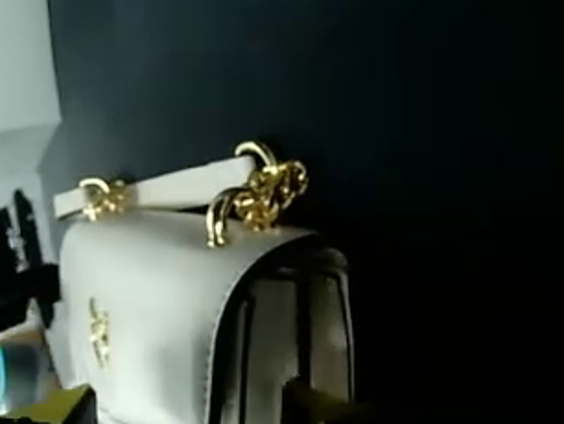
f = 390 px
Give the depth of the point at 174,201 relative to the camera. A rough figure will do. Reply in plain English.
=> Seen from the camera, the point at 174,201 lies at a depth of 8in.
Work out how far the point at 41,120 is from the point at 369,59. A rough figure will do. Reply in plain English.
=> The straight-line distance between the point at 41,120 and the point at 369,59 is 16in.
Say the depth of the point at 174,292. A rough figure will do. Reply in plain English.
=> Looking through the camera, the point at 174,292 is about 5in away.
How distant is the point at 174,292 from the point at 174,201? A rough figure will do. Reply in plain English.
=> A straight line from the point at 174,201 to the point at 174,292 would be 3in long.
